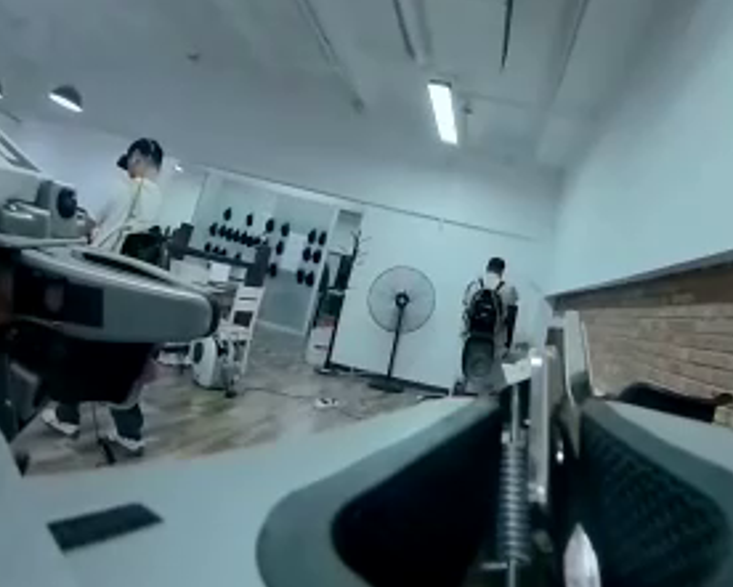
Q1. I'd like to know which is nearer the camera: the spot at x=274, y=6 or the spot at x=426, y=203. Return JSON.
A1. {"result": "spot at x=274, y=6"}

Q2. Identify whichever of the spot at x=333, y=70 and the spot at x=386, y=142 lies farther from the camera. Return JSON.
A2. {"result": "spot at x=386, y=142"}

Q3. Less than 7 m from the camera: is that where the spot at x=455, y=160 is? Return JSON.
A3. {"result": true}

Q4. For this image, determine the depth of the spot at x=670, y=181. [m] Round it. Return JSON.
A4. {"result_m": 1.2}

